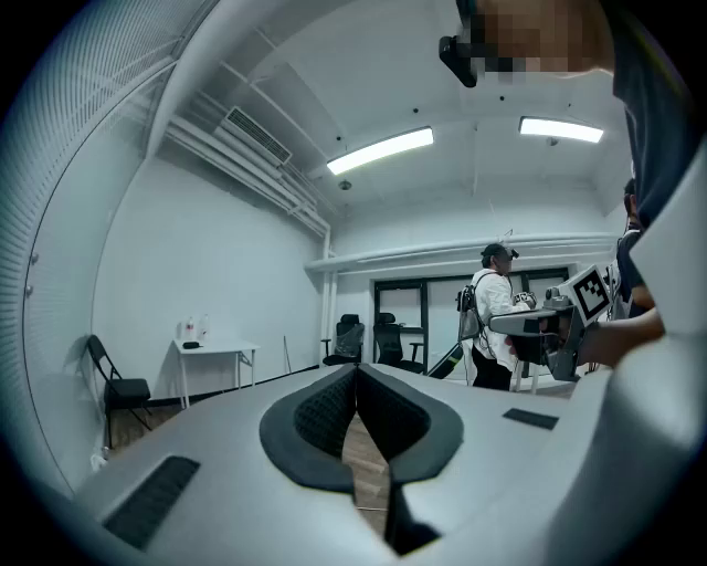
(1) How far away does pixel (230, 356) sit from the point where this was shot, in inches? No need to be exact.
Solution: It's 69 inches away.
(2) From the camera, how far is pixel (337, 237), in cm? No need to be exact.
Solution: The depth is 339 centimetres.
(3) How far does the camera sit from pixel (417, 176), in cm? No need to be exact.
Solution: Roughly 244 centimetres.
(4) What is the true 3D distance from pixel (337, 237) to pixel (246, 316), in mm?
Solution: Around 2251 millimetres.
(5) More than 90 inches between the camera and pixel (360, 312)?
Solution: Yes
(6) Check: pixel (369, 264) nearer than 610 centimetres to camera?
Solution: Yes
